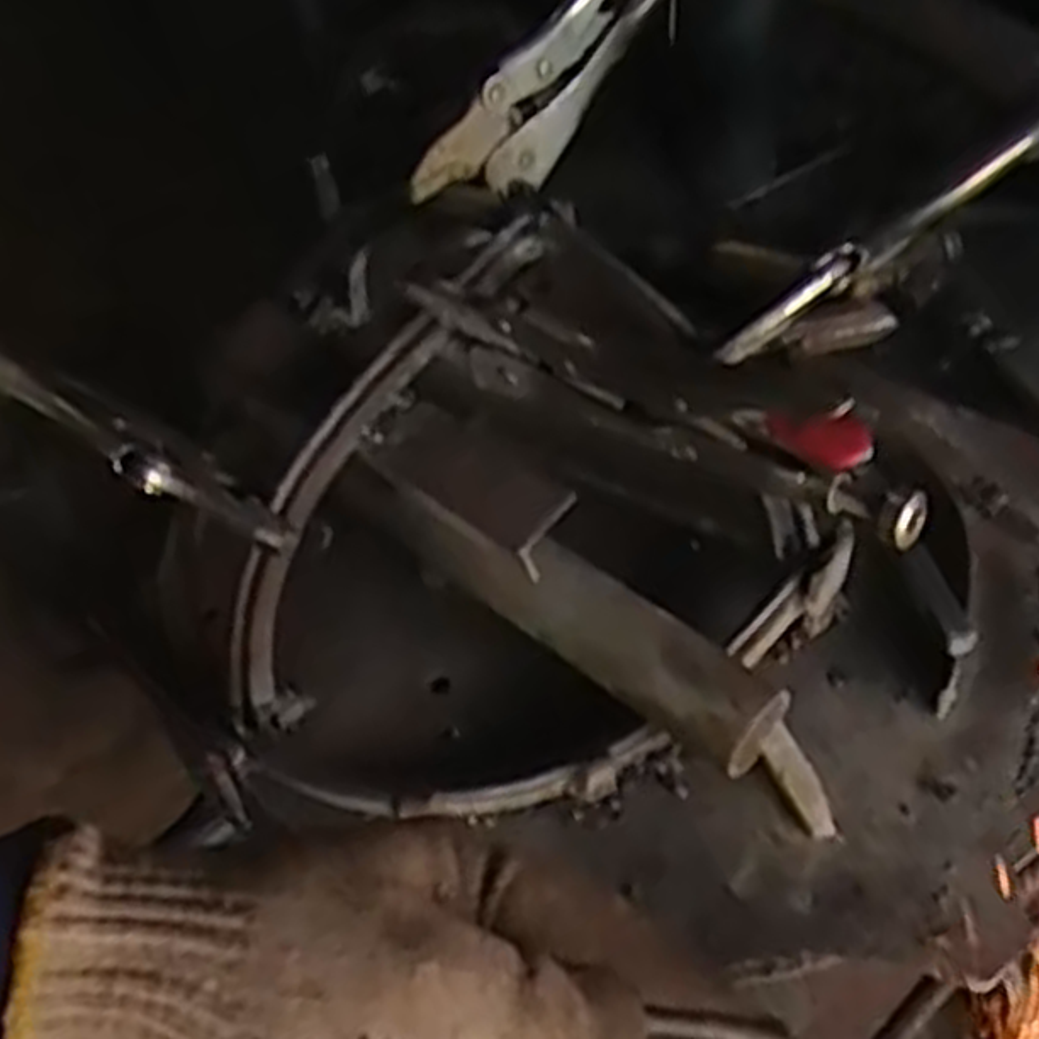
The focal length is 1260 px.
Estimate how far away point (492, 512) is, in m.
0.36
